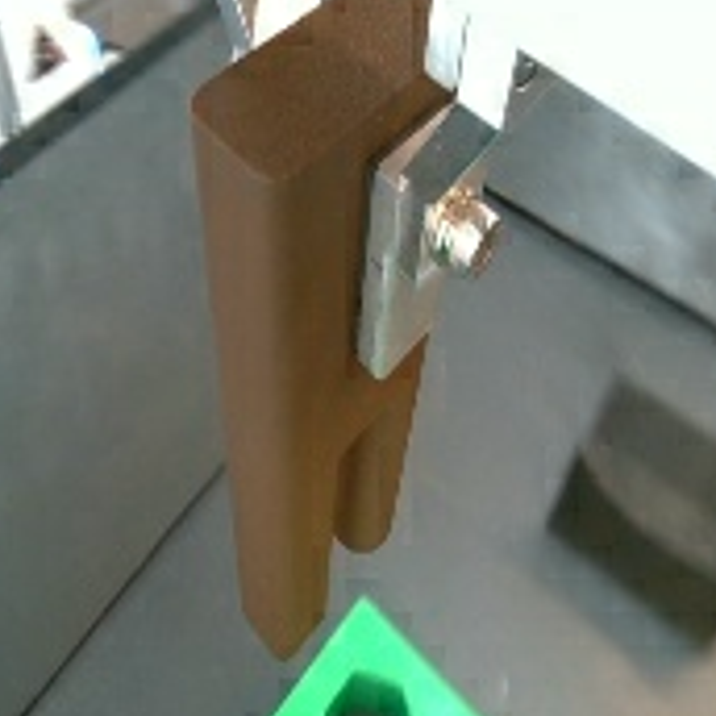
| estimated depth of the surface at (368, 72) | 5 inches. |
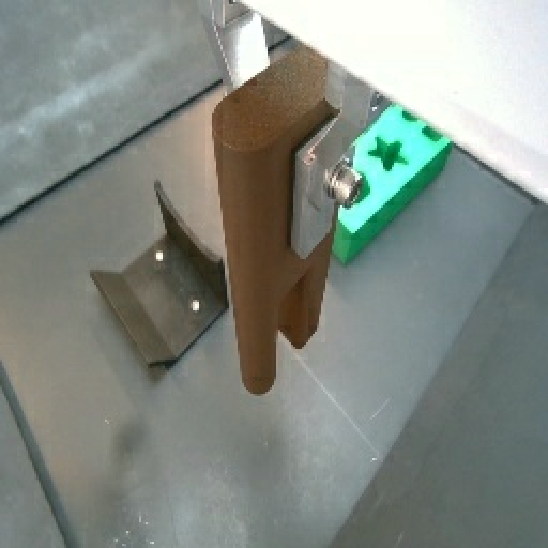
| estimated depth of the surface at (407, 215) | 19 inches. |
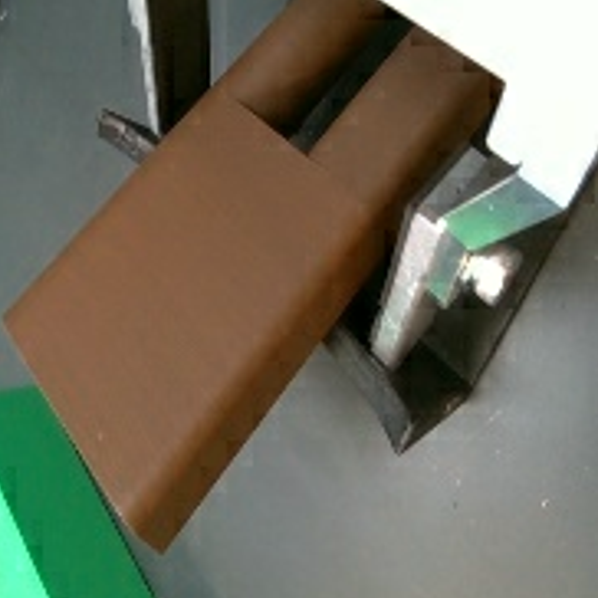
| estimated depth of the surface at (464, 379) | 7 inches. |
